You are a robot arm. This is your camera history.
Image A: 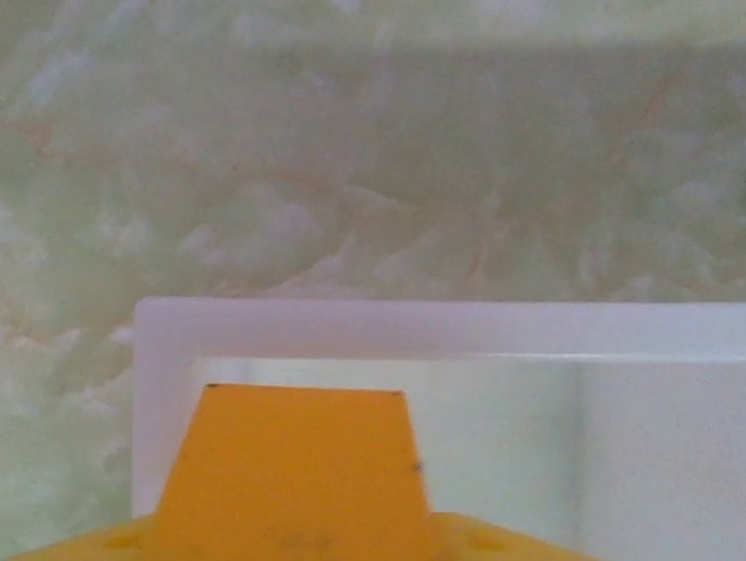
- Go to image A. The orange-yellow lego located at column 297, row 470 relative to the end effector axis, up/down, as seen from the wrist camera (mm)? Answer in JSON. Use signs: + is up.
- {"up_mm": 15}
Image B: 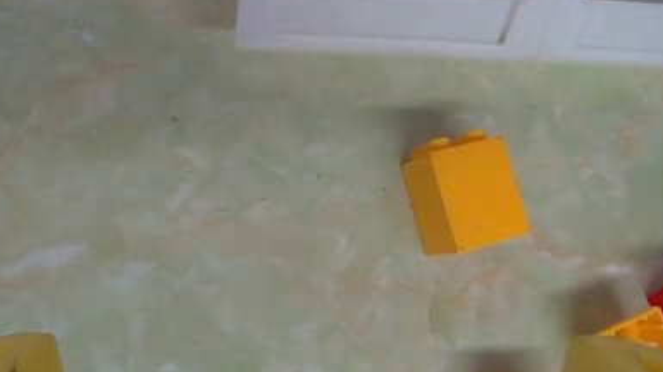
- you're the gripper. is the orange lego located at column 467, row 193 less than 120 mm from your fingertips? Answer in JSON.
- {"result": false}
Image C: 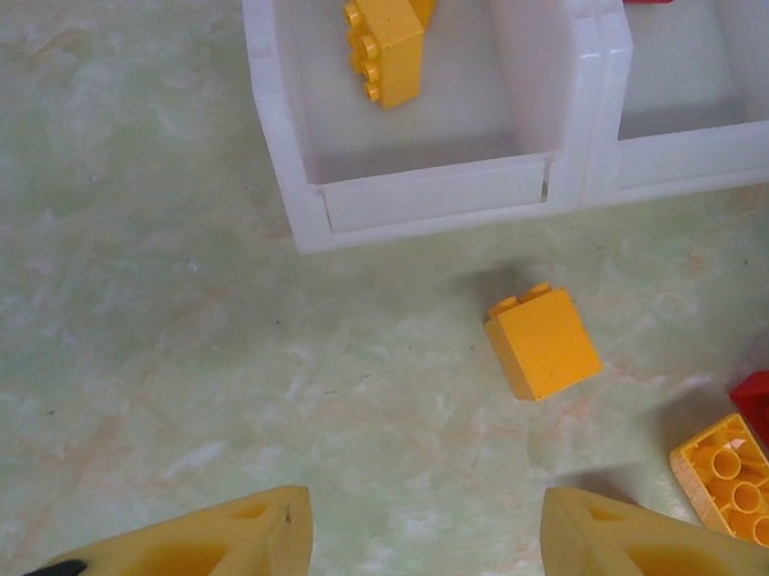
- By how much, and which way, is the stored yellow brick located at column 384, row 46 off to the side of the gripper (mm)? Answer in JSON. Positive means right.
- {"right_mm": -19}
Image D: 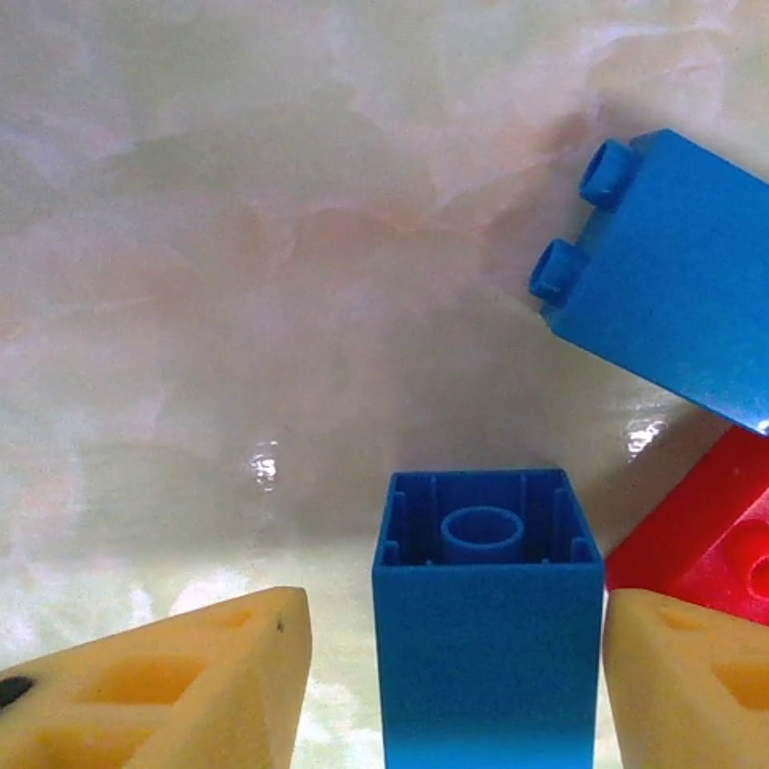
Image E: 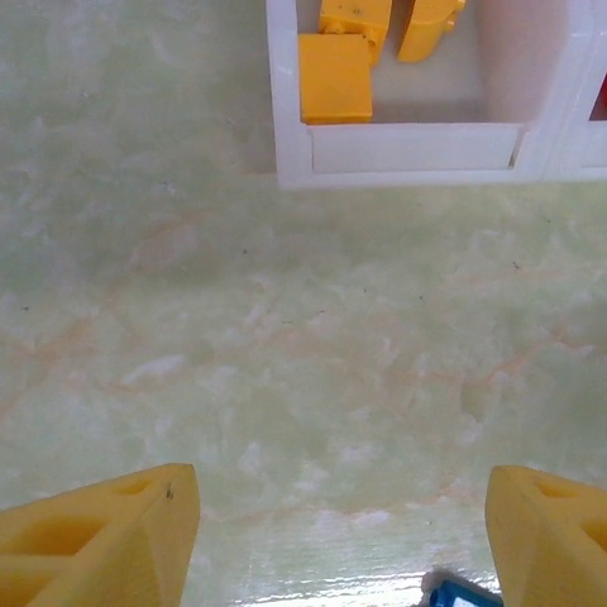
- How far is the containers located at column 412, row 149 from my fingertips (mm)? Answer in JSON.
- {"result_mm": 155}
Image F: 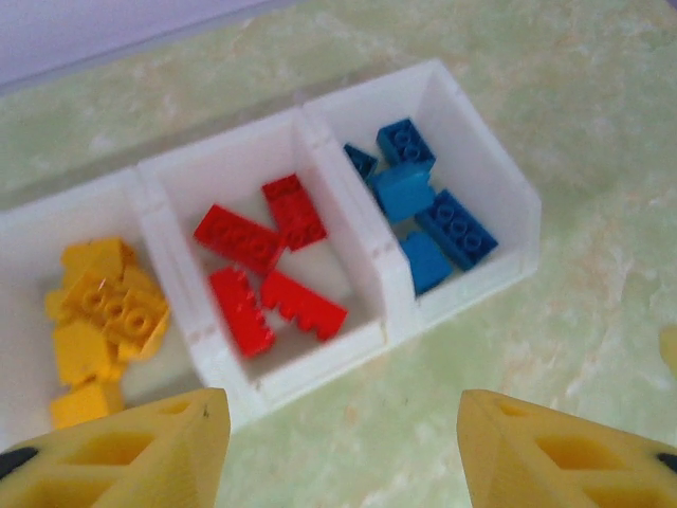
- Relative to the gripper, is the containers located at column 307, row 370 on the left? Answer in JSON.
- {"result": true}
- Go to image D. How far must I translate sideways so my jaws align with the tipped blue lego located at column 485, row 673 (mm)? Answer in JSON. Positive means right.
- {"right_mm": 4}
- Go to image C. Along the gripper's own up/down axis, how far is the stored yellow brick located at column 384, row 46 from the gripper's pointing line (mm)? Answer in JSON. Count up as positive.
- {"up_mm": 66}
